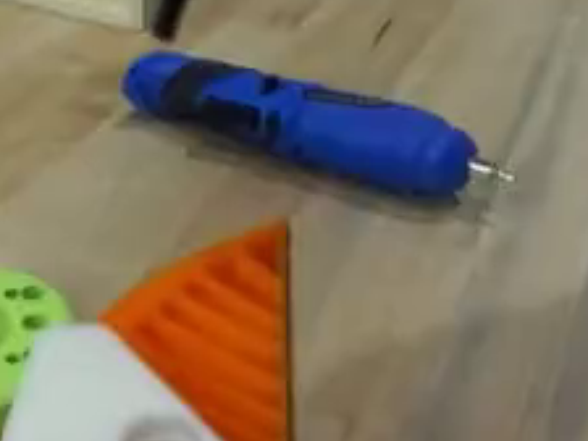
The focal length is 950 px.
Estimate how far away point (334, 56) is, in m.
0.658
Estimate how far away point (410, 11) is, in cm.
73.3
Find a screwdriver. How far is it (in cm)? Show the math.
Pixel: (371, 140)
Opposite edges: (129, 68), (510, 180)
Span in the image = √((510 − 129)² + (180 − 68)²) = 397 px
Real span ≈ 22.7 cm
Distance = focal length × real span / span in the image = 950 × 22.7 / 397 = 54.3 cm
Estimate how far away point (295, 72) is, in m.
0.635
